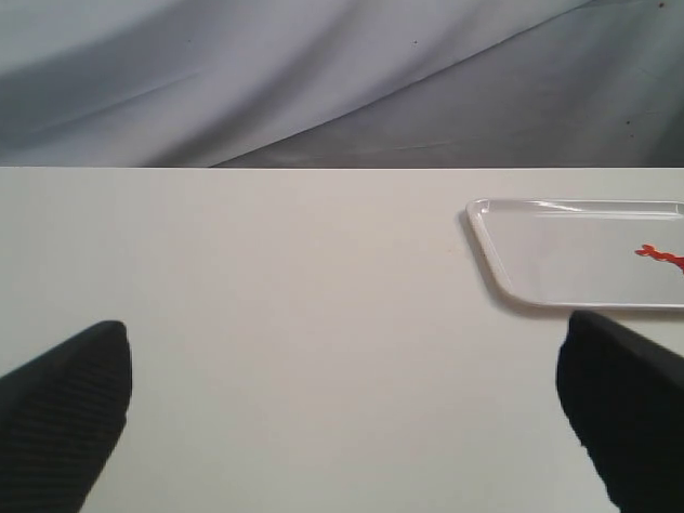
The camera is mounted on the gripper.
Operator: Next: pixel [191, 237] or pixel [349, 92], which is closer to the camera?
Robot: pixel [191, 237]
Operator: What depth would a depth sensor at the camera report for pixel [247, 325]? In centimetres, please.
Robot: 42.4 cm
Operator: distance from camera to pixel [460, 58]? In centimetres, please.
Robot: 109.1 cm
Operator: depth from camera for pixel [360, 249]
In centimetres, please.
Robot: 51.9 cm
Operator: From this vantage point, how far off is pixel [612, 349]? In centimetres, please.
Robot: 9.4 cm
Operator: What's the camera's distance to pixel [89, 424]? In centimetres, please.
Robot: 9.3 cm
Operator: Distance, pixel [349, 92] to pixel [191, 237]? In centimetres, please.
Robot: 66.4 cm
